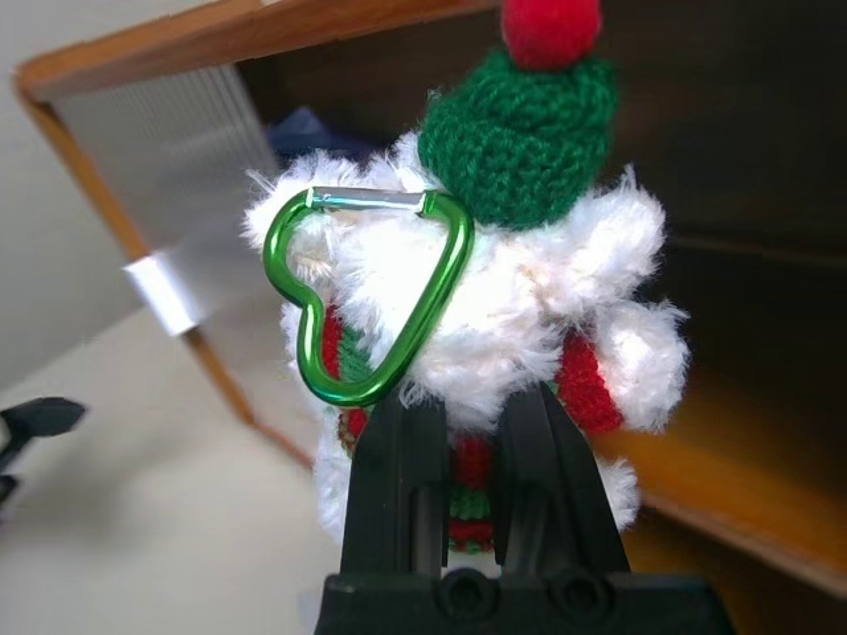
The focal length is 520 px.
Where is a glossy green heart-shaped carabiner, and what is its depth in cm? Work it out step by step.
Pixel: (437, 205)
Opposite edges: (368, 191), (368, 404)
Span in pixels = 404 - 191 = 213 px
Actual span ~ 3.8 cm
Depth = focal length * actual span / span in pixels = 520 * 3.8 / 213 = 9.3 cm
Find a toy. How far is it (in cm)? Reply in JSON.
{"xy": [543, 310], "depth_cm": 8.8}
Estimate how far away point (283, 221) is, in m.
0.10
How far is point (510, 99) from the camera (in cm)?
7.9
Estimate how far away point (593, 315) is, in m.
0.09
